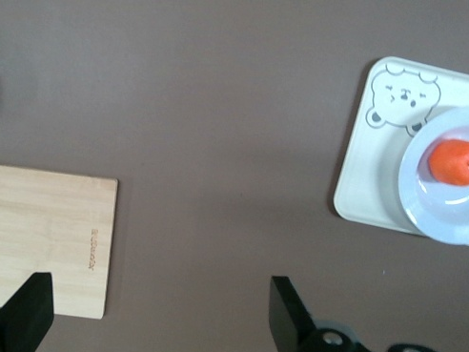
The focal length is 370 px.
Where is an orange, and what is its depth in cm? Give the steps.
Location: (458, 161)
Edge pixels: (457, 139), (457, 184)
Span in the image = 184 − 139 = 45 px
Real span ≈ 7.0 cm
Distance = focal length × real span ÷ span in the image = 370 × 7.0 ÷ 45 = 57.6 cm
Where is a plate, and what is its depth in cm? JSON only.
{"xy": [447, 212], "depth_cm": 61.8}
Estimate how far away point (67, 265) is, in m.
0.602
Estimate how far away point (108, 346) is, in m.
0.637
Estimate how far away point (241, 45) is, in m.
0.576
